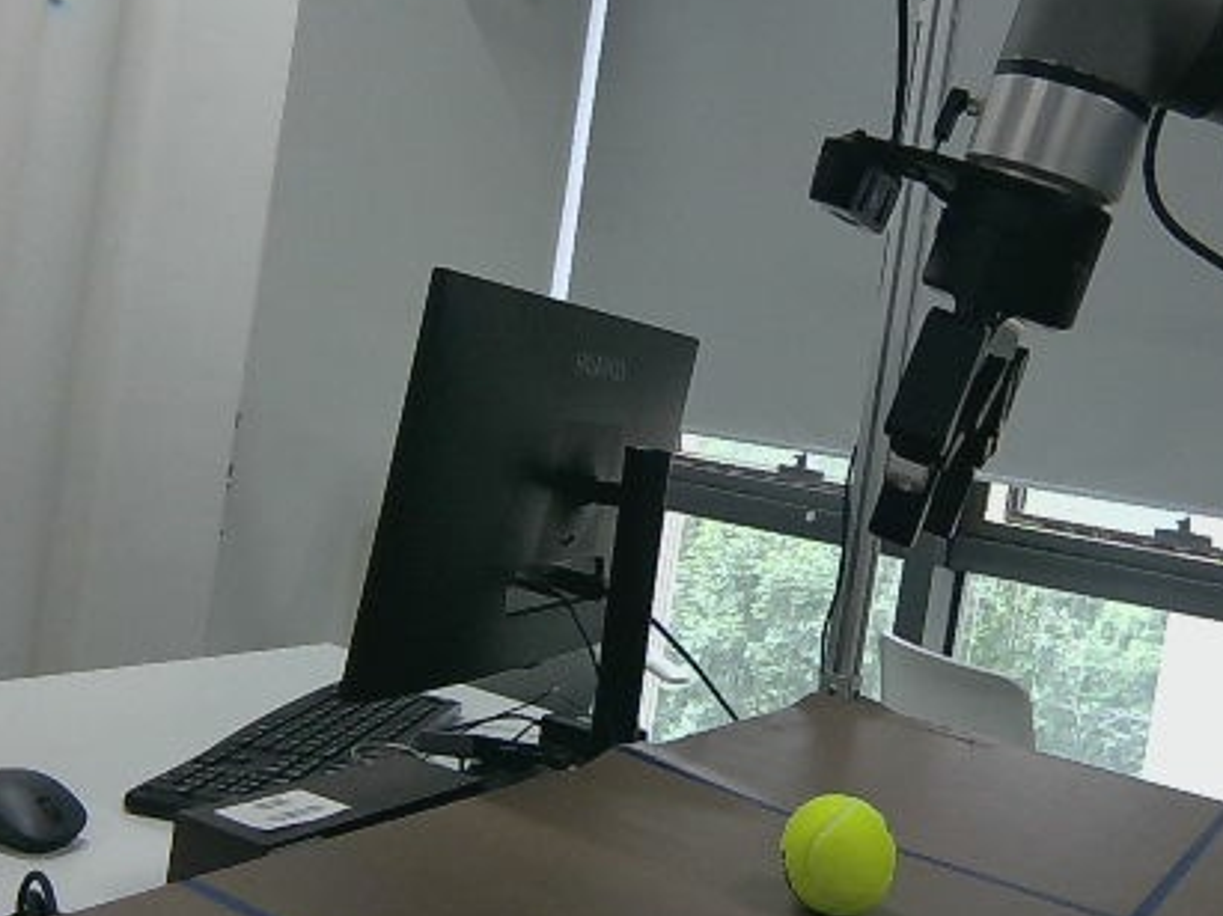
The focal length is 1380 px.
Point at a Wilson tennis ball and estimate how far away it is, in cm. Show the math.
Location: (840, 852)
Edge pixels: (784, 856), (894, 856)
Span in pixels = 894 - 784 = 110 px
Actual span ≈ 6.3 cm
Depth = focal length · actual span / span in pixels = 1380 · 6.3 / 110 = 79.0 cm
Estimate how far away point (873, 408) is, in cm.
134.2
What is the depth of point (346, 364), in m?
2.313
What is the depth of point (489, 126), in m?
2.542
